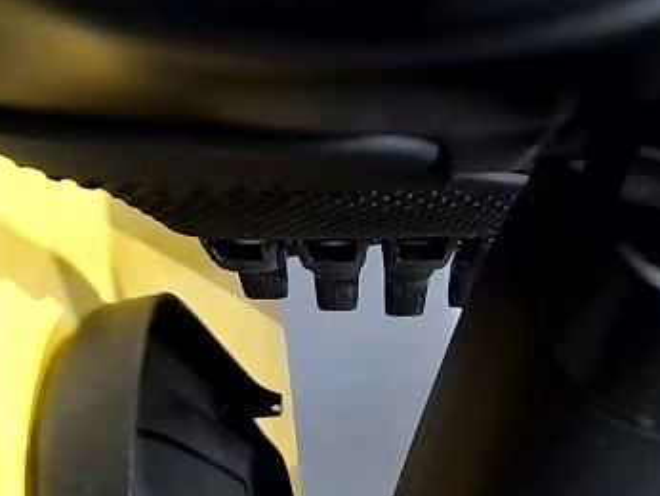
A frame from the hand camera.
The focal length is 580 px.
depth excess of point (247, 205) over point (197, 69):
27 mm
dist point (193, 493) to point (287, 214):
272 mm
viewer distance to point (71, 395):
224 mm
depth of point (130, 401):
216 mm
